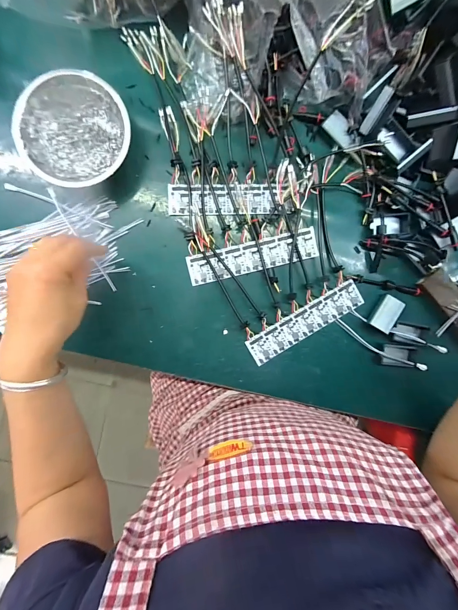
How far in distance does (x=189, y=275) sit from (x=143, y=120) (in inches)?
8.21

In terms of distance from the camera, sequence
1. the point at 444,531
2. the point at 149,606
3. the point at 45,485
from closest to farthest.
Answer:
1. the point at 149,606
2. the point at 444,531
3. the point at 45,485

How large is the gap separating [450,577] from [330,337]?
0.804ft

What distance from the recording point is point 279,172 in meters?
0.335

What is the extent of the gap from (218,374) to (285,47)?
421 millimetres

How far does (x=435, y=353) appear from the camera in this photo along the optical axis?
0.369 metres

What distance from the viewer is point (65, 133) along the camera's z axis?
0.332 meters

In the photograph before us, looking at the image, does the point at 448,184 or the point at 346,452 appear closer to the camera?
the point at 346,452

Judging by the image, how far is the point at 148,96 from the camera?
340 mm

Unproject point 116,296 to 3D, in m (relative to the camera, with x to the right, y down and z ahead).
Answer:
(-0.152, -0.012, 0.357)

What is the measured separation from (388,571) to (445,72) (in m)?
0.467

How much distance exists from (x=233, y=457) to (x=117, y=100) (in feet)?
1.310

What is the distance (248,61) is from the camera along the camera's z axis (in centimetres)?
30.6

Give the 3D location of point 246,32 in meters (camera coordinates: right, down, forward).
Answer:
(0.020, -0.312, 0.302)

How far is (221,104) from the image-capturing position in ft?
1.056

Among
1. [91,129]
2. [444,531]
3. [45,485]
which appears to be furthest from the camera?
[91,129]

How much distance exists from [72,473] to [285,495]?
260 millimetres

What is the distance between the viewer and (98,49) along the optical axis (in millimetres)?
340

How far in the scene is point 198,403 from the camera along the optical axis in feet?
1.434

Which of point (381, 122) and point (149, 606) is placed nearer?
point (149, 606)

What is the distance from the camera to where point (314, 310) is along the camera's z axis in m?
0.373

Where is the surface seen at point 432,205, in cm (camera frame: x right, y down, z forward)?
(27.2, -13.4, 35.3)

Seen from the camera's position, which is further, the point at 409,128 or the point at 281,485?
the point at 409,128
